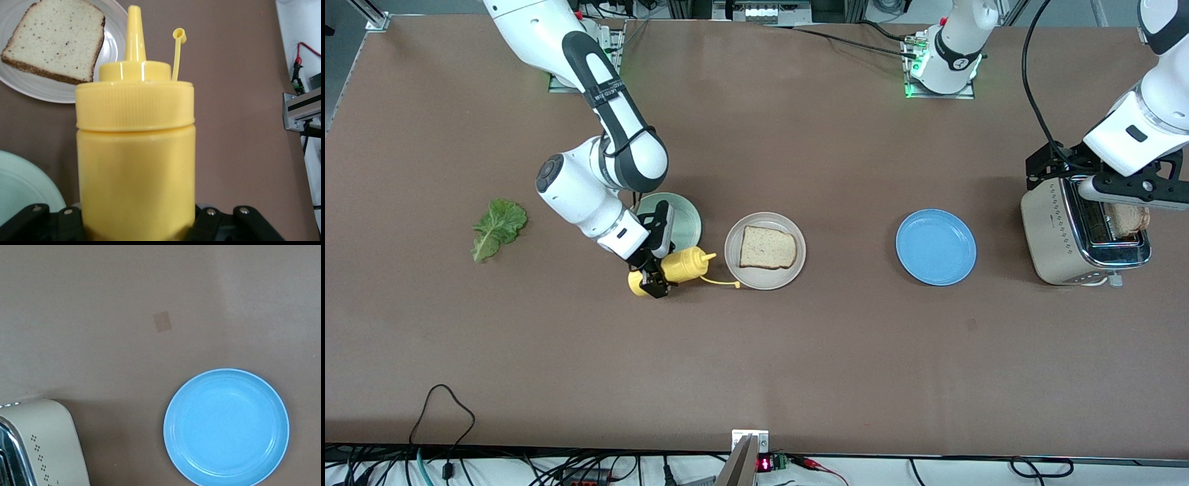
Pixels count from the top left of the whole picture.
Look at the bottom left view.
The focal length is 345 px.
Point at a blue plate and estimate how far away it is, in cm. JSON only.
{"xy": [227, 428], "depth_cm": 55.9}
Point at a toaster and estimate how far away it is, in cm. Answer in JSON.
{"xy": [59, 470], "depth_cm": 47.3}
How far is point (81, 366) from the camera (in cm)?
56.4
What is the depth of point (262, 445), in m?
0.557
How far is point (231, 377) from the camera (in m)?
0.544
